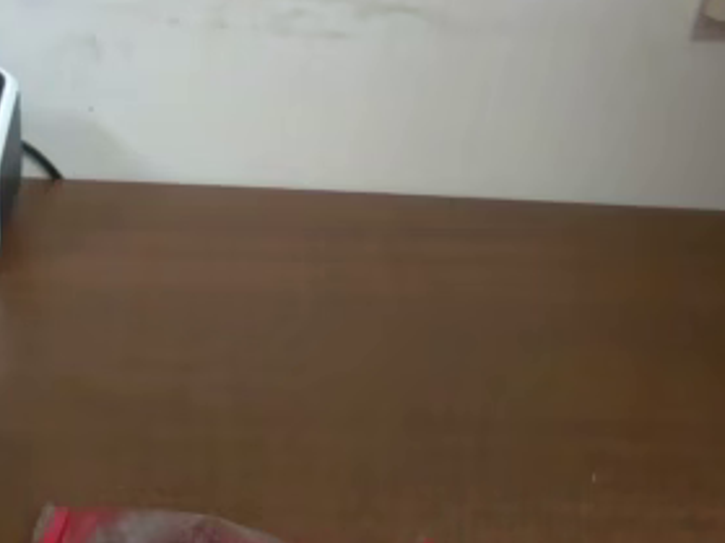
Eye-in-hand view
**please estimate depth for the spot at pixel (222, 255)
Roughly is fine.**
roughly 21 in

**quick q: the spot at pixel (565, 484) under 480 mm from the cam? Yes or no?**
yes

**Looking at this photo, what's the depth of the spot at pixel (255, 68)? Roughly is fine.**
roughly 23 in

